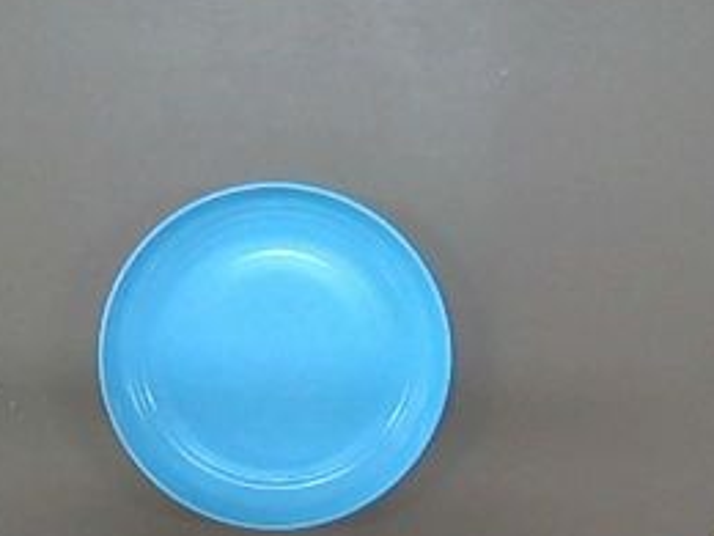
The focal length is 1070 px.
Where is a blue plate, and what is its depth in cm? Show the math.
Position in the image: (273, 325)
Opposite edges: (100, 357), (451, 357)
Size in pixels = 451 - 100 = 351 px
Actual size ≈ 19.7 cm
Distance = focal length · actual size / size in pixels = 1070 · 19.7 / 351 = 60.1 cm
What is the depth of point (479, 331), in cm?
62.4
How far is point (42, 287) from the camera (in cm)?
61.5
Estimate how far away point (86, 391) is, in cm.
62.2
